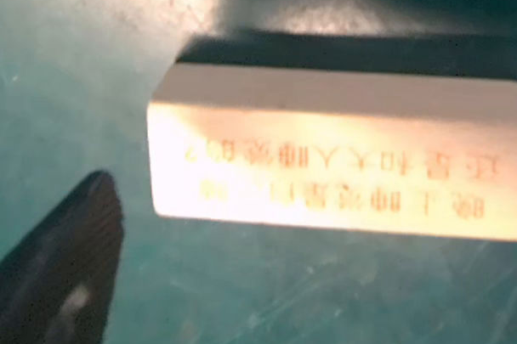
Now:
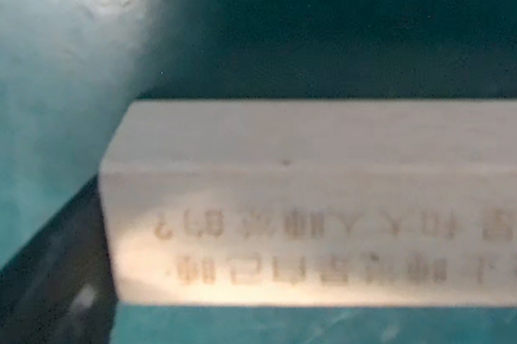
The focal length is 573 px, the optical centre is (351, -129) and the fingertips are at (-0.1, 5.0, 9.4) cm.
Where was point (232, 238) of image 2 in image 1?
[240, 163]
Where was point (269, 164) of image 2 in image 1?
[270, 108]
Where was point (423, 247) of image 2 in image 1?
[382, 181]
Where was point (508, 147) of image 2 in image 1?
[450, 108]
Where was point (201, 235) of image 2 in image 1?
[217, 160]
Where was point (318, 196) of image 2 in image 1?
[304, 134]
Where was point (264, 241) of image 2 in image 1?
[263, 168]
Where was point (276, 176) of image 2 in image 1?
[275, 117]
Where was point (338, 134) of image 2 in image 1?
[324, 93]
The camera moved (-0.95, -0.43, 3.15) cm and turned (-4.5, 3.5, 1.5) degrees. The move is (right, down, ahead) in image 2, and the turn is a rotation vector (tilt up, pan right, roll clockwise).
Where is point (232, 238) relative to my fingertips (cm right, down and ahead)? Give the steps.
Same point in image 1: (240, 163)
Lens distortion: small
With the camera's turn undone = (240, 163) rotated by (4.5, -3.5, -1.5) degrees = (215, 115)
Parallax in y = 115 - 238 = -123 px
Pixels from centre = 115 - (-129) = 244 px
Depth = (focal length * move down - pixels from centre * move ahead) / parallax = (573 * (-0.43) - 244 * 3.15) / (-123) = (-246.39 - 768.6) / (-123) = -1014.99 / (-123) = 8.3 cm
Right of the camera: about -1.7 cm
Down from the camera: about 5.0 cm
Offset = (right, down, depth) - fingertips = (-1.7, 5.0, 8.3) - (-0.1, 5.0, 9.4) = (-1.6, 0.0, -1.1) cm
Is that point where the fingertips would close? yes
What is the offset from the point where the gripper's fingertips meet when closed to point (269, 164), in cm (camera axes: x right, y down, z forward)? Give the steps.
Same point in image 1: (270, 108)
Lens distortion: small
With the camera's turn undone = (270, 108) rotated by (4.5, -3.5, -1.5) degrees = (242, 61)
Parallax in y = 61 - 164 = -103 px
Pixels from centre = 61 - (-129) = 190 px
Depth = (focal length * move down - pixels from centre * move ahead) / parallax = (573 * (-0.43) - 190 * 3.15) / (-103) = (-246.39 - 598.5) / (-103) = -844.89 / (-103) = 8.2 cm
Right of the camera: about -1.2 cm
Down from the camera: about 3.9 cm
Offset = (right, down, depth) - fingertips = (-1.2, 3.9, 8.2) - (-0.1, 5.0, 9.4) = (-1.1, -1.1, -1.2) cm
Is that point where the fingertips would close? maybe
